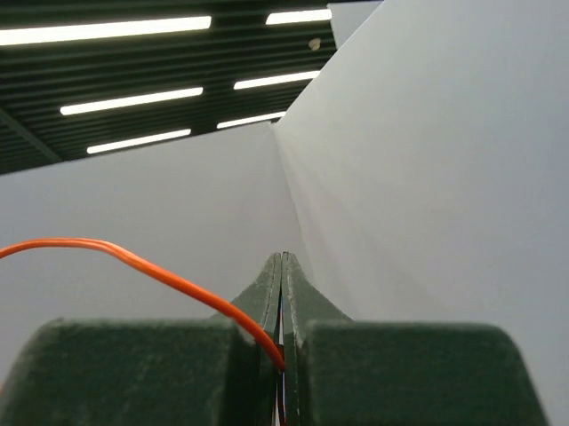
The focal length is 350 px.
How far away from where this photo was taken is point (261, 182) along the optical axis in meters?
0.729

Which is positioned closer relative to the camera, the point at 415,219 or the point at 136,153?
the point at 415,219

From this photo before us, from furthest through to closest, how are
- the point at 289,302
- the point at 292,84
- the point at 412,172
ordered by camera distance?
the point at 292,84 > the point at 412,172 > the point at 289,302

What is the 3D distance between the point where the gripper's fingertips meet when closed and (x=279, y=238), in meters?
0.580

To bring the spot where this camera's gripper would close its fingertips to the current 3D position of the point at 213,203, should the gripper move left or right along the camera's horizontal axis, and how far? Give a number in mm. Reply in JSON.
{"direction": "left", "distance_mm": 141}

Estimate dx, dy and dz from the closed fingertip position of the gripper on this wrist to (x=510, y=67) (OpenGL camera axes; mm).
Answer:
(160, 124, -93)

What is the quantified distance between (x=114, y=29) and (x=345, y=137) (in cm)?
188.2

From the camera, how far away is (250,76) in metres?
2.678

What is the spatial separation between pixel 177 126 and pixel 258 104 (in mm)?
735

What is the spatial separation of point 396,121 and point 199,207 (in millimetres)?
443

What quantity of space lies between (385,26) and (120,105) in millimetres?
2496

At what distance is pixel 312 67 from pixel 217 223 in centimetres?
252.2

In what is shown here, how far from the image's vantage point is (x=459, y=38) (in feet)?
0.905

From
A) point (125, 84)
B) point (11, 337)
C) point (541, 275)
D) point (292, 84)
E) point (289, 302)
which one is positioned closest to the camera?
point (289, 302)

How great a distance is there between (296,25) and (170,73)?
898 millimetres

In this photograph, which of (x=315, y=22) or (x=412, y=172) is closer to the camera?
(x=412, y=172)

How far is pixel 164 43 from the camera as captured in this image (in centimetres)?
203.9

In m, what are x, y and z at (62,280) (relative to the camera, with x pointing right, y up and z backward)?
(-0.404, -0.117, -0.629)

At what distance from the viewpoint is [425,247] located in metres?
0.376

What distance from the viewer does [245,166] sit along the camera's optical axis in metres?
0.723

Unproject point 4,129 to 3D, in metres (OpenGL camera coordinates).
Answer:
(-1.796, 0.562, -2.208)

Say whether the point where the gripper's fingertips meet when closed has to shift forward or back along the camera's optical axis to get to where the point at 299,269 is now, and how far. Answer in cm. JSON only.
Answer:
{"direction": "back", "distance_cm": 2.7}

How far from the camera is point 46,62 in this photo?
73.55 inches

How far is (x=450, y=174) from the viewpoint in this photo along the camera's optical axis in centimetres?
31.9

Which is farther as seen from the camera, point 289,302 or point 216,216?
point 216,216

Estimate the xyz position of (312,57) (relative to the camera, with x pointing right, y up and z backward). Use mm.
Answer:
(216, 1248, -2713)

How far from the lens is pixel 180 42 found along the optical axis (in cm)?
208.0
